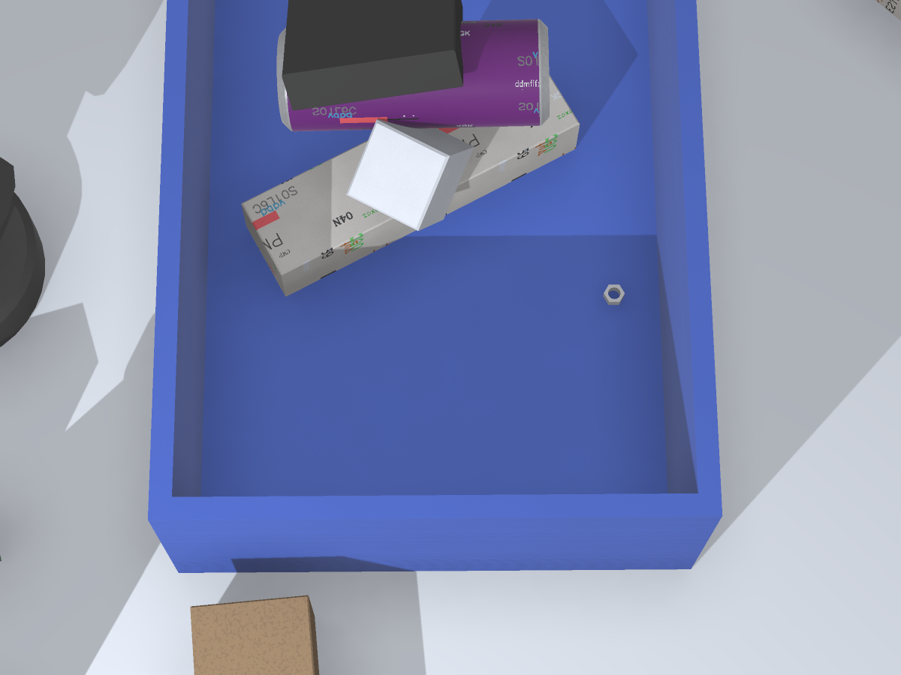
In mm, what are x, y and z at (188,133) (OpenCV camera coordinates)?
(-128, -100, 1016)

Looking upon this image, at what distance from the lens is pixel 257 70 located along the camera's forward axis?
113.4 cm

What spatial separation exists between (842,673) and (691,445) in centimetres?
16.2

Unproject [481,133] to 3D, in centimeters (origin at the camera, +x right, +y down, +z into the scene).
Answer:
(1.6, -10.7, 108.6)

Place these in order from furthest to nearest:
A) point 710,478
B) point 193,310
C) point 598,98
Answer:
point 598,98 > point 193,310 > point 710,478

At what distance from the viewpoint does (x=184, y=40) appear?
1010 millimetres

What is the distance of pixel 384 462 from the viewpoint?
3.499 ft

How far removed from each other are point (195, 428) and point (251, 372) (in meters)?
0.056

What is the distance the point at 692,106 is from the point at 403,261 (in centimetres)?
18.7

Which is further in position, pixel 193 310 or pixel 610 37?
pixel 610 37

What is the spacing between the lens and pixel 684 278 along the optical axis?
3.244 ft

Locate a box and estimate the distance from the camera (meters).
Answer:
[370,49], 1.000 meters

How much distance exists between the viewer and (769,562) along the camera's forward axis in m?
1.055

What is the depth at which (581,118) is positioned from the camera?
44.36 inches

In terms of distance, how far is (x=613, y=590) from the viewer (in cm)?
105.0

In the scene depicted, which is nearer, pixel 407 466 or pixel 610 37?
pixel 407 466

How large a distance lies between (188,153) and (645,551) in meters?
0.296

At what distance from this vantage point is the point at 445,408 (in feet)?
3.529
